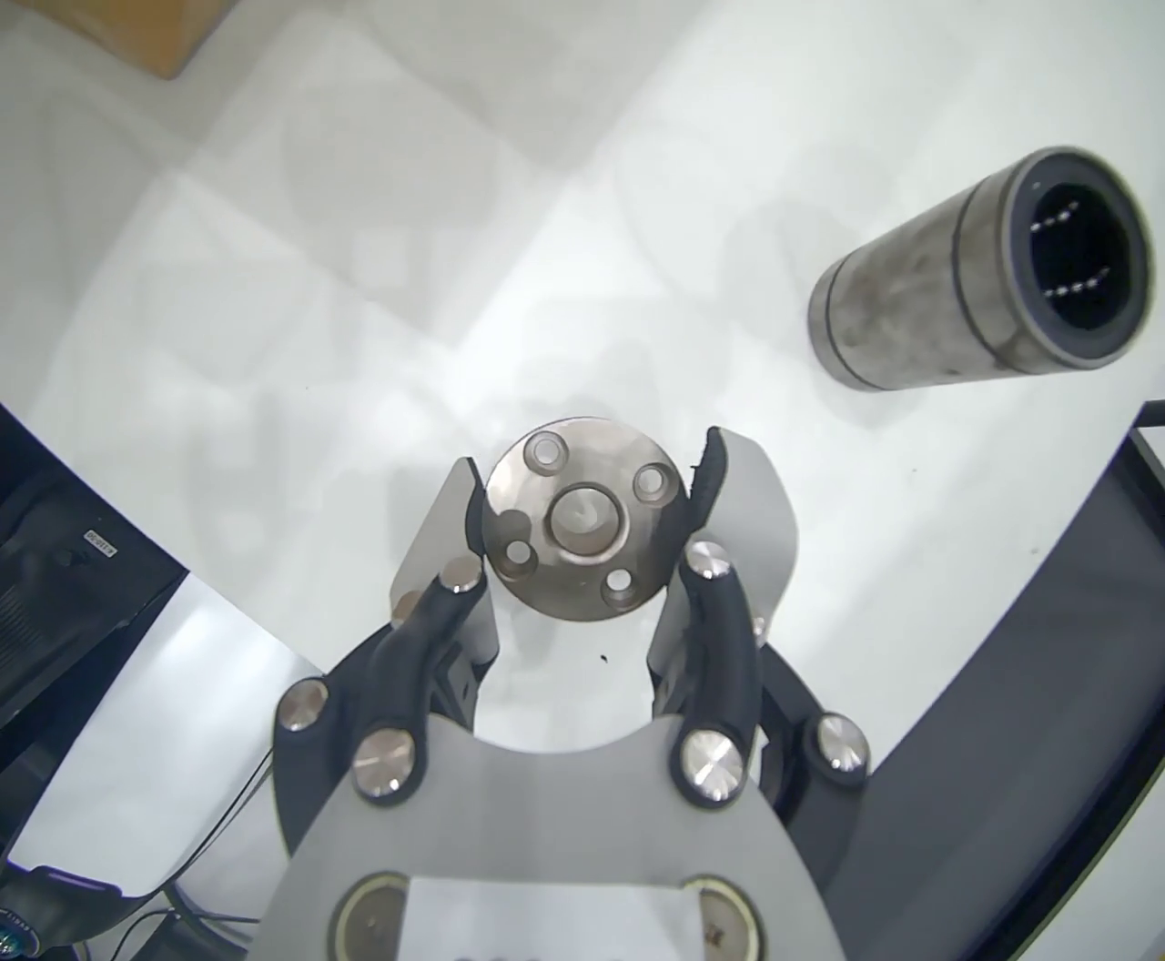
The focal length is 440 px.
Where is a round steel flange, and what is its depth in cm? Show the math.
Location: (583, 518)
Opposite edges: (586, 418), (586, 621)
Apparent size = 621 - 418 = 203 px
True size: about 5.2 cm
Distance from the camera = focal length * true size / apparent size = 440 * 5.2 / 203 = 11.3 cm
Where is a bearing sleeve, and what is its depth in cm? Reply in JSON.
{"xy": [977, 268], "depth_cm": 9.0}
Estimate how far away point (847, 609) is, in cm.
16.2
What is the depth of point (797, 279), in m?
0.151
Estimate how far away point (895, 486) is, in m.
0.159
